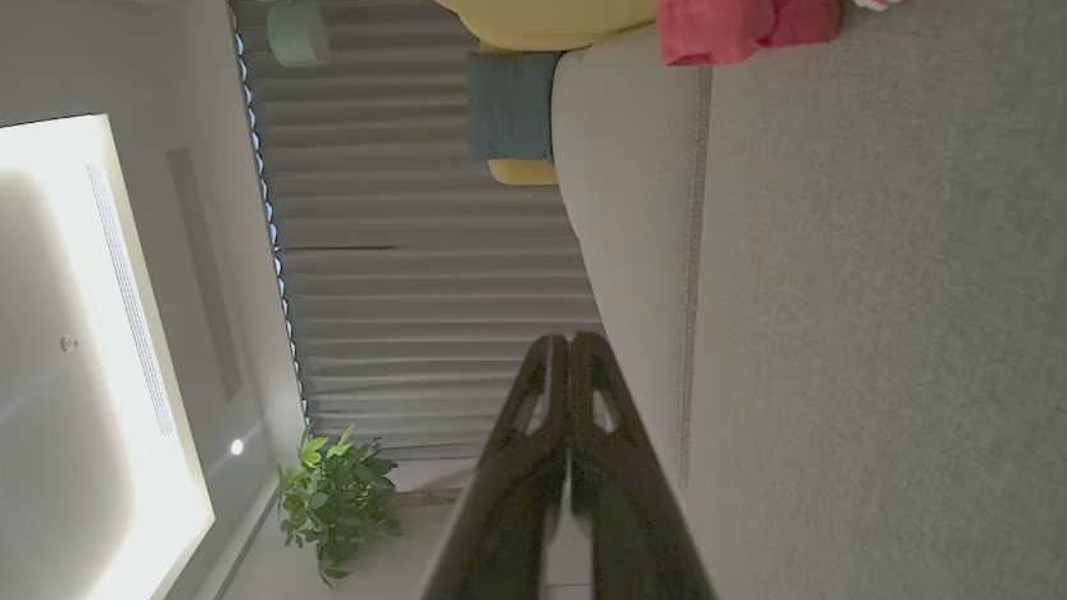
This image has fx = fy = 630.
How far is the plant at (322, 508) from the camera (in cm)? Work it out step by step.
Physical size ≈ 66.4 cm
Edges: (286, 539), (381, 459)
Size in pixels = √((381 − 286)² + (539 − 459)²) = 124 px
Depth = focal length × physical size / size in pixels = 630 × 66.4 / 124 = 337.4 cm
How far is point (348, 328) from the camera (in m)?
4.088
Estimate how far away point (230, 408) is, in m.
3.948
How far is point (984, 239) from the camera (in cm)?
15.6
